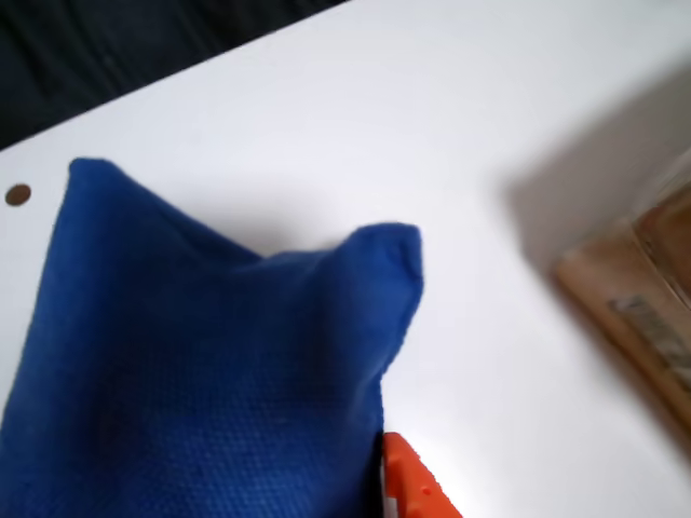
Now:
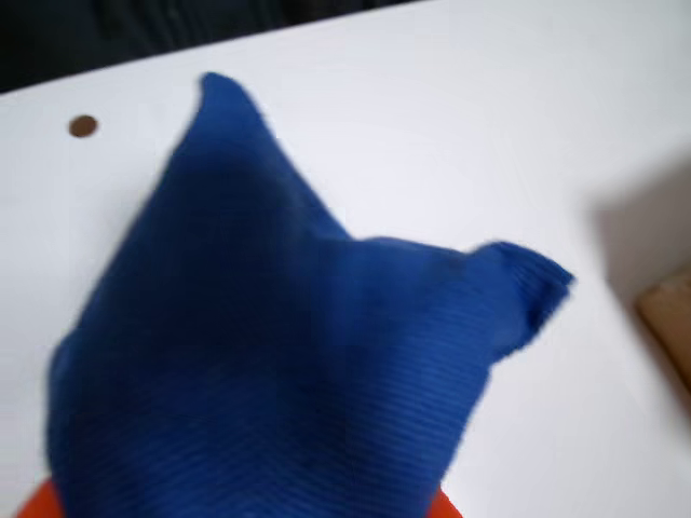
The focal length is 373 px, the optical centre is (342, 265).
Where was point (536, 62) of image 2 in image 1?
[439, 55]
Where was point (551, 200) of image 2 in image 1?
[463, 186]
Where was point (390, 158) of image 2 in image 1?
[307, 170]
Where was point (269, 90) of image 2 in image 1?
[188, 125]
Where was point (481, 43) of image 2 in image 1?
[383, 47]
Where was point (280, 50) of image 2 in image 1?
[194, 86]
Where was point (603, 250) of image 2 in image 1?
[517, 226]
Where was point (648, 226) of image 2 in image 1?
[562, 195]
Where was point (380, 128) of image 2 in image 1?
[295, 144]
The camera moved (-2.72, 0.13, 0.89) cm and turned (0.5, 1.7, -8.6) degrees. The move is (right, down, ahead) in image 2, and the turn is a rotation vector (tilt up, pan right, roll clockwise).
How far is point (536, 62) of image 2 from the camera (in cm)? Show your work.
Match in image 1: (439, 55)
Lens distortion: small
Without the rotation = (439, 55) rotated by (-0.5, -1.7, 8.6) degrees = (456, 77)
Parallax in x = 456 - 536 = -80 px
Pixels from centre = 456 - 342 = 114 px
Depth = (focal length × move right - pixels from centre × move ahead) / parallax = (373 × (-2.72) - 114 × 0.89) / (-80) = (-1014.56 - 101.46) / (-80) = -1116.02 / (-80) = 14.0 cm
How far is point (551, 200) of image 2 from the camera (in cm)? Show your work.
Match in image 1: (463, 186)
Lens distortion: small
Without the rotation = (463, 186) rotated by (-0.5, -1.7, 8.6) degrees = (461, 208)
Parallax in x = 461 - 551 = -90 px
Pixels from centre = 461 - 342 = 119 px
Depth = (focal length × move right - pixels from centre × move ahead) / parallax = (373 × (-2.72) - 119 × 0.89) / (-90) = (-1014.56 - 105.91) / (-90) = -1120.47 / (-90) = 12.4 cm
